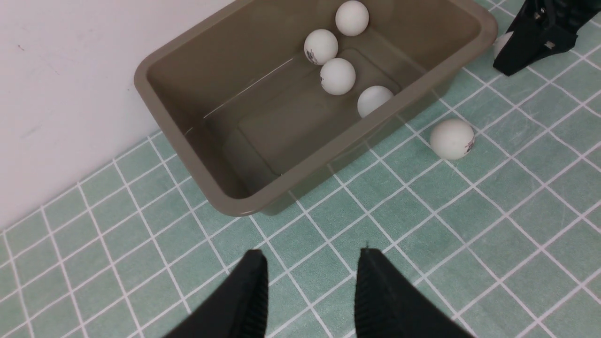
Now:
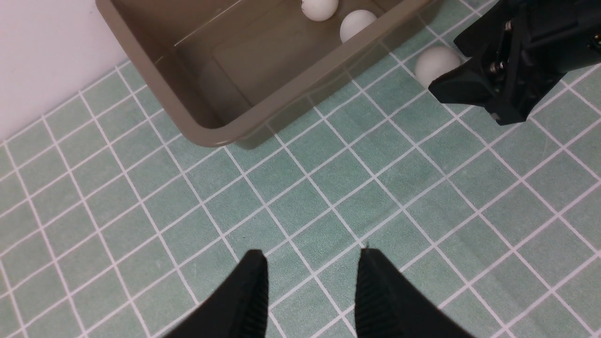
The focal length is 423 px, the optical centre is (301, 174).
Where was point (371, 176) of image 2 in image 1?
[391, 243]
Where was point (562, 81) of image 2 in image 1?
[576, 151]
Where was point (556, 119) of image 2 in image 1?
[572, 188]
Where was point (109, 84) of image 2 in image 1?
[141, 153]
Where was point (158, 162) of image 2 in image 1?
[185, 227]
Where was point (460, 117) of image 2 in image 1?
[476, 186]
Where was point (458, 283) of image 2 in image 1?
out of view
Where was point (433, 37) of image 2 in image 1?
[447, 109]
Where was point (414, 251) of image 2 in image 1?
hidden
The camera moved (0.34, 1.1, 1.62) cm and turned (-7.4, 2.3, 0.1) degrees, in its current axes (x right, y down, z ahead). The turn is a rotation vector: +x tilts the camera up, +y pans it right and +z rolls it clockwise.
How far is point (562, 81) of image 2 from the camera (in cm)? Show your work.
Match in image 1: (576, 151)
Lens distortion: small
With the camera's turn undone = (576, 151) rotated by (7.4, -2.3, -0.1) degrees = (556, 96)
Disparity in y = 96 − 81 = 15 px
Pixels from centre = 96 − 174 = -78 px
Depth = (focal length × move down − pixels from centre × move ahead) ÷ disparity = (423 × 1.1 − (-78) × 1.62) ÷ 15 = (465.3 − (-126.36)) ÷ 15 = 591.66 ÷ 15 = 39.4 cm
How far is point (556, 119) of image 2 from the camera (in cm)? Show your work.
Match in image 1: (572, 188)
Lens distortion: small
With the camera's turn undone = (572, 188) rotated by (7.4, -2.3, -0.1) degrees = (550, 133)
Disparity in y = 133 − 119 = 14 px
Pixels from centre = 133 − 174 = -41 px
Depth = (focal length × move down − pixels from centre × move ahead) ÷ disparity = (423 × 1.1 − (-41) × 1.62) ÷ 14 = (465.3 − (-66.42)) ÷ 14 = 531.72 ÷ 14 = 38.0 cm
